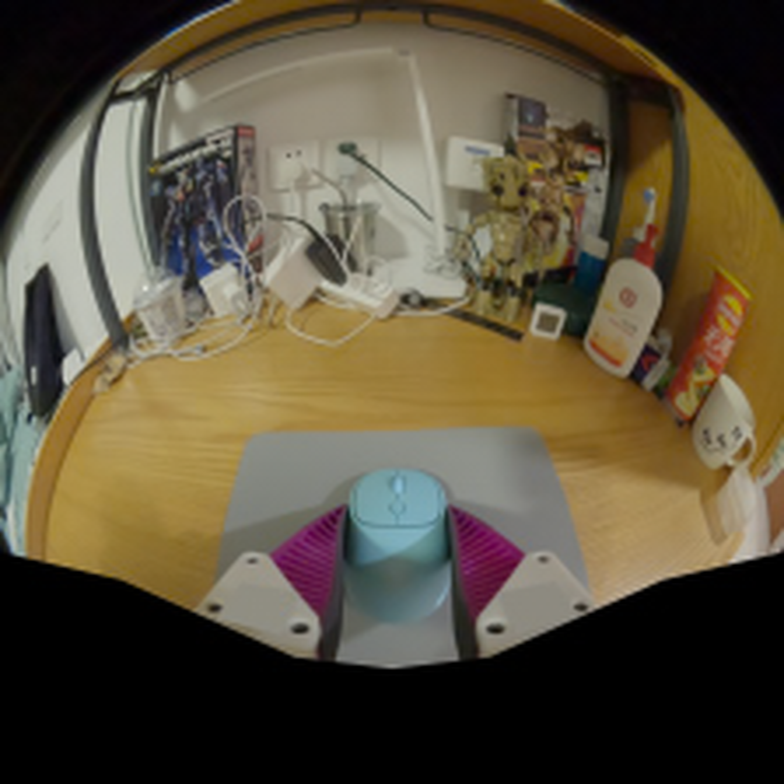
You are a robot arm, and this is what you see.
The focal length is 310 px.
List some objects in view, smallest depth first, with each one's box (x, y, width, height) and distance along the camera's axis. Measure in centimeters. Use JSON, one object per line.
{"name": "gray mouse pad", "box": [217, 427, 371, 238], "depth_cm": 22.4}
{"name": "white pump bottle", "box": [584, 224, 78, 154], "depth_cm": 26.6}
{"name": "blue robot model box", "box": [150, 126, 112, 161], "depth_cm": 31.4}
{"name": "small white square device", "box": [444, 136, 60, 56], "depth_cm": 35.1}
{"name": "small white square device", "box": [528, 304, 39, 36], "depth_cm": 36.0}
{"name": "white power strip", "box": [318, 276, 81, 42], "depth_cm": 37.3}
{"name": "white power adapter", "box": [266, 238, 56, 74], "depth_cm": 37.4}
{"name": "gold robot figurine", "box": [455, 154, 73, 168], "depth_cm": 38.0}
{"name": "white power adapter", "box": [200, 262, 48, 56], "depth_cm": 38.1}
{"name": "white power adapter", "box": [336, 154, 24, 24], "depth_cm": 38.5}
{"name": "blue bottle", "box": [574, 234, 35, 60], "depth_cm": 40.5}

